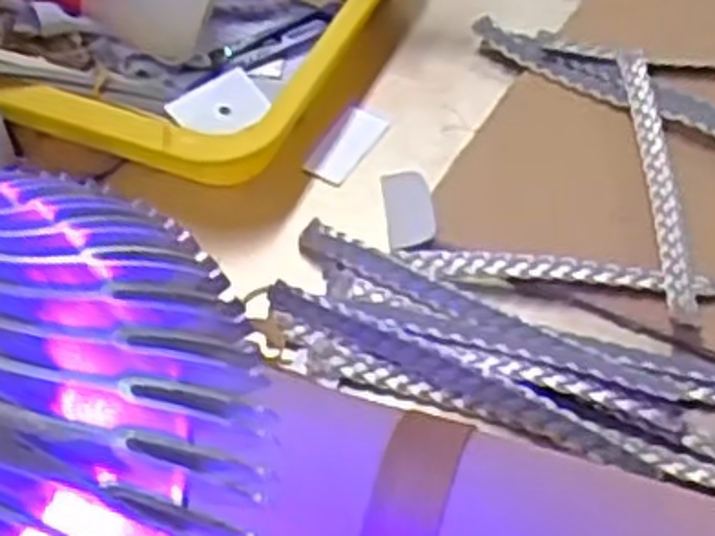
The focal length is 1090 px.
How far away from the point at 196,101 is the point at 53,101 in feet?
0.243

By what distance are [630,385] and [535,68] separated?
20.9 cm

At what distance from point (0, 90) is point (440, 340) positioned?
0.246 metres

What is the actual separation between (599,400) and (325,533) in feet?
0.610

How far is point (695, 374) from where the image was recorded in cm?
45.5

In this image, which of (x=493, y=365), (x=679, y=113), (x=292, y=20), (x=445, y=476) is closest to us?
(x=445, y=476)

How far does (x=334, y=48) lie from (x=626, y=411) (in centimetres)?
23.3

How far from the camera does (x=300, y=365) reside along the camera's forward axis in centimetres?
46.2

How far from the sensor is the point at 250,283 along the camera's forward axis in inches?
21.16

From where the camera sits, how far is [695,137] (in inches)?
21.28

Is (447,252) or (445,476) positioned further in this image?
(447,252)

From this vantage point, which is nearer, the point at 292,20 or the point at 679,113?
the point at 679,113

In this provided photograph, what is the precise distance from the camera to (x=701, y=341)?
0.466 metres

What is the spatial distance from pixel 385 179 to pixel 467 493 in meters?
0.265

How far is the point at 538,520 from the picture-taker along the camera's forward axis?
0.961 ft

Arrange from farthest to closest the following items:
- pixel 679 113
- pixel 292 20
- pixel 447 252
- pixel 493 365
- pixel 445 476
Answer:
pixel 292 20, pixel 679 113, pixel 447 252, pixel 493 365, pixel 445 476

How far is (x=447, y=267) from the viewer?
19.33 inches

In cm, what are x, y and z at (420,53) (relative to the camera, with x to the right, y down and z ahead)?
(3.5, -12.0, 60.7)

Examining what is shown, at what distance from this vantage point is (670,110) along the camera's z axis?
21.71 inches

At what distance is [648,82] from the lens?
1.856ft

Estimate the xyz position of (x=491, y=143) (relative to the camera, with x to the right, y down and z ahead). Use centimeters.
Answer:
(6.7, -6.3, 55.0)

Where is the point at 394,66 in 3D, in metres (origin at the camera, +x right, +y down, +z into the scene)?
(0.020, -0.112, 0.601)
